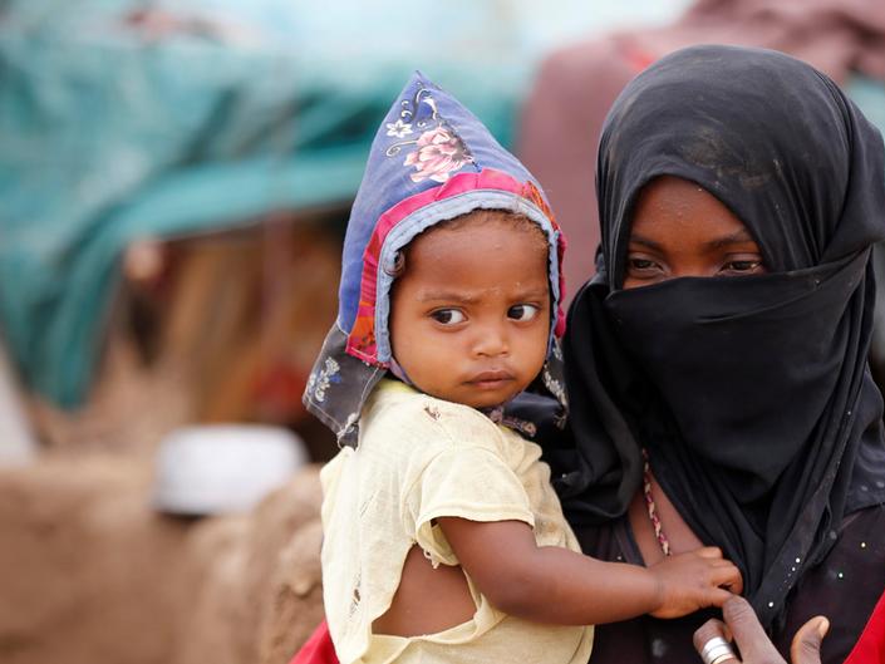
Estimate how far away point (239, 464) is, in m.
5.661
